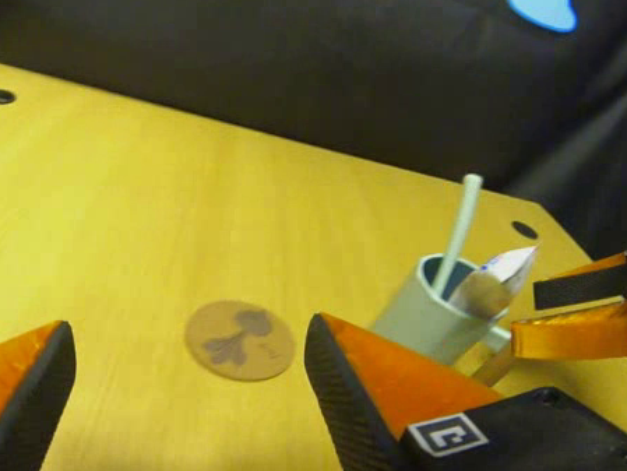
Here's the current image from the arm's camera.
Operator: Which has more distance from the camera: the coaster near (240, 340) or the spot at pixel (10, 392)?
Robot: The coaster near (240, 340).
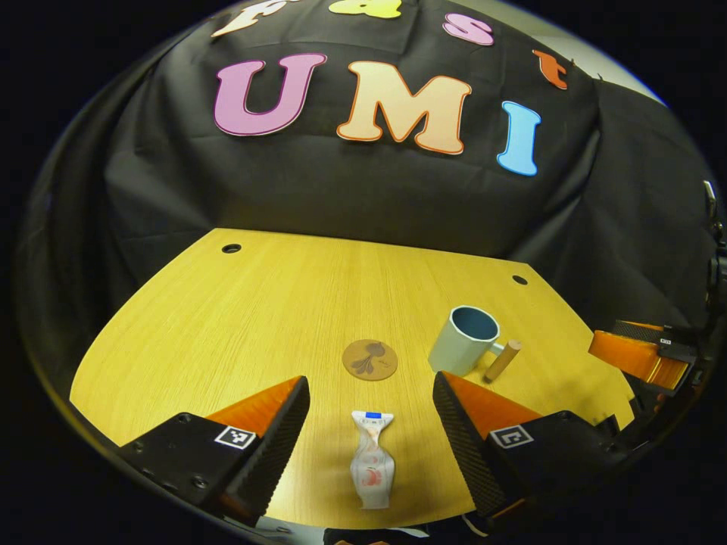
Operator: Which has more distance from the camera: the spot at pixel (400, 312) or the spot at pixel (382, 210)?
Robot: The spot at pixel (382, 210).
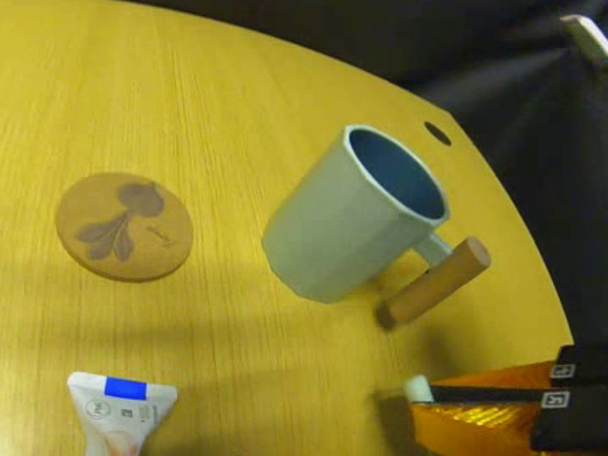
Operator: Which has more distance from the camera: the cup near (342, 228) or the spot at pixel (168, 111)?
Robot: The spot at pixel (168, 111).
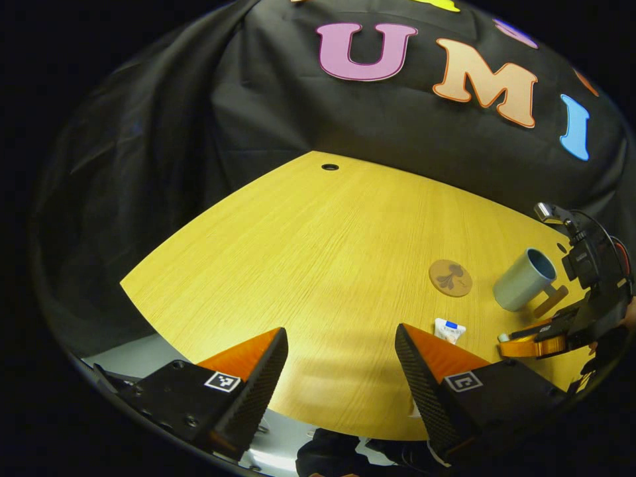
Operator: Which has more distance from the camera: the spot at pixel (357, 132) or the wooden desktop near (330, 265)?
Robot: The spot at pixel (357, 132).
